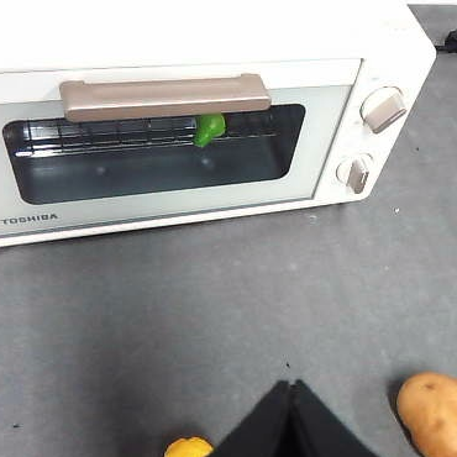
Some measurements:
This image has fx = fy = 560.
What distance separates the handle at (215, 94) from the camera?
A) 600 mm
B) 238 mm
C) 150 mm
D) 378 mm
D) 378 mm

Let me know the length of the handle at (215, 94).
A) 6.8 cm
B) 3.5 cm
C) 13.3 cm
C) 13.3 cm

